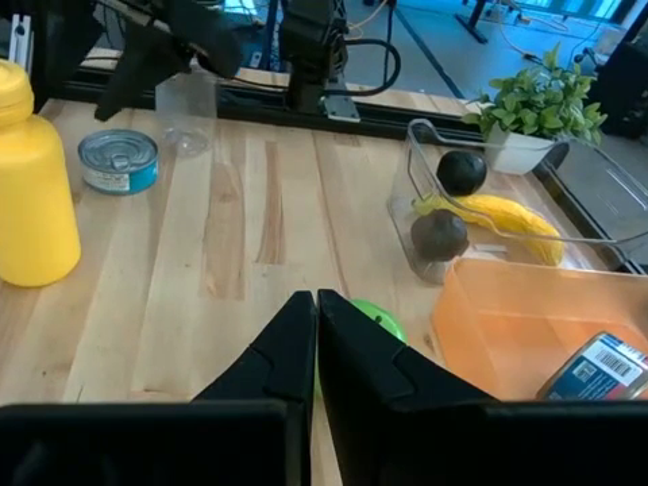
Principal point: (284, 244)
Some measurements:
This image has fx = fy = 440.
- Where in 3D space is the yellow bottle, relative to the camera? Use the camera axes x right, y down, z forward and give the answer in cm.
= -18.7, -5.8, 29.4
